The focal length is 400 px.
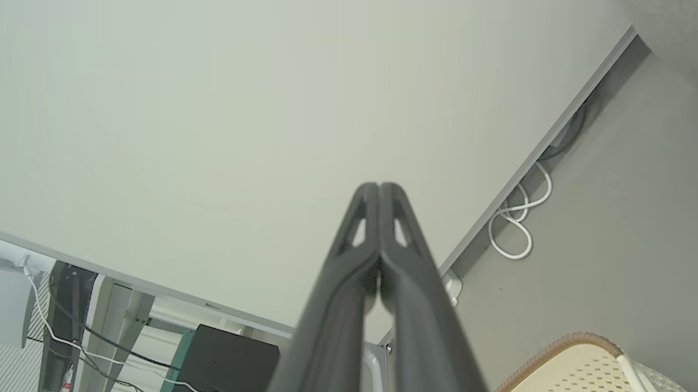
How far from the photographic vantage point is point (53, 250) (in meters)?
0.877

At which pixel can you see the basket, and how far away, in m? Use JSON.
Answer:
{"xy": [566, 380], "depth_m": 0.473}

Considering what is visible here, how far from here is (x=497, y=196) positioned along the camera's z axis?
2.573ft

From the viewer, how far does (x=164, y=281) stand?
0.920 meters

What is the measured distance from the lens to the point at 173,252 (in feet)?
2.866

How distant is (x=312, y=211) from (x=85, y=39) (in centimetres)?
47.1

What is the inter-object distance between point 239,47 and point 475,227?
0.565m

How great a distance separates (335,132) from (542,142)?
15.29 inches

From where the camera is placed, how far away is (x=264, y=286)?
3.044 ft

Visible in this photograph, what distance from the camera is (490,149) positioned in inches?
28.67

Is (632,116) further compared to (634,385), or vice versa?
(632,116)

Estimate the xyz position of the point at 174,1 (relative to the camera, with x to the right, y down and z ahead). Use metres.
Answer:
(-0.261, -0.293, 0.600)

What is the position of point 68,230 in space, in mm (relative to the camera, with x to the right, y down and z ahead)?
(-566, 69, 844)

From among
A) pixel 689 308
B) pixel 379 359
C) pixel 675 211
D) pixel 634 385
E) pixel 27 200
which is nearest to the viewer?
pixel 634 385

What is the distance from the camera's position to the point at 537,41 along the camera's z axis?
2.025ft

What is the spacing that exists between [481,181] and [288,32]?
44.8cm

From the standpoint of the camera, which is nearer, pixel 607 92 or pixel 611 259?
pixel 611 259

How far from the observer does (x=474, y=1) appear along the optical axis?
587 mm
